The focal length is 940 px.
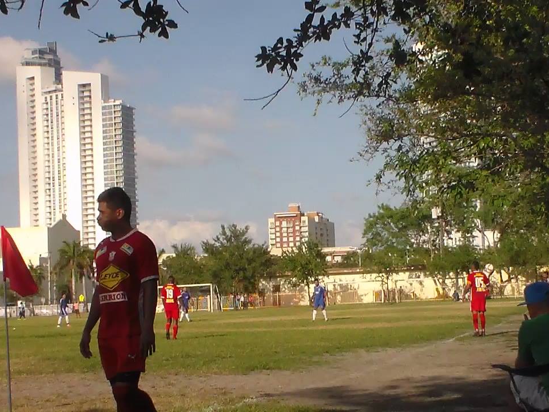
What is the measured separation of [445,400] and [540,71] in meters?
5.24

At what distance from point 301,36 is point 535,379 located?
5.14 metres

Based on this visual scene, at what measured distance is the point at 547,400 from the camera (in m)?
4.27

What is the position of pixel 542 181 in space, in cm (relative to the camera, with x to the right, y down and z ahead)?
(559, -51, 1937)

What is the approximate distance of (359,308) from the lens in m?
69.1

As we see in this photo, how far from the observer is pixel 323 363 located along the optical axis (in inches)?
663

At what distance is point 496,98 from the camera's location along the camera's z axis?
1480 centimetres

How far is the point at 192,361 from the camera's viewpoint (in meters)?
18.1

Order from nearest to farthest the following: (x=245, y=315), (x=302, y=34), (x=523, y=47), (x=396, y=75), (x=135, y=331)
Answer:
(x=135, y=331) → (x=302, y=34) → (x=523, y=47) → (x=396, y=75) → (x=245, y=315)

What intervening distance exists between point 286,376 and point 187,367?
9.65 ft

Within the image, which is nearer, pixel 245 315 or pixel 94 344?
pixel 94 344

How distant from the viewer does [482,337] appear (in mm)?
23047

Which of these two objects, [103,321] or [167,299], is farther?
[167,299]

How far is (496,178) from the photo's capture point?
18.7 meters

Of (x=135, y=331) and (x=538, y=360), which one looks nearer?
(x=538, y=360)

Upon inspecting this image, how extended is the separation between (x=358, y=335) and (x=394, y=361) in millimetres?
9475

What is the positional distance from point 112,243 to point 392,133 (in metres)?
11.7

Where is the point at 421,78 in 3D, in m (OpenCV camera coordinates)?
(2.49, -2.17, 15.90)

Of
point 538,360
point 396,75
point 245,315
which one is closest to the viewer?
point 538,360

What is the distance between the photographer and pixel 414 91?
1613 cm

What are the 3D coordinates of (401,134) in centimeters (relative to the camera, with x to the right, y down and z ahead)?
(246, -138, 1811)

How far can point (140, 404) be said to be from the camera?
6562 millimetres

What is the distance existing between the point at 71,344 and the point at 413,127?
48.8 ft
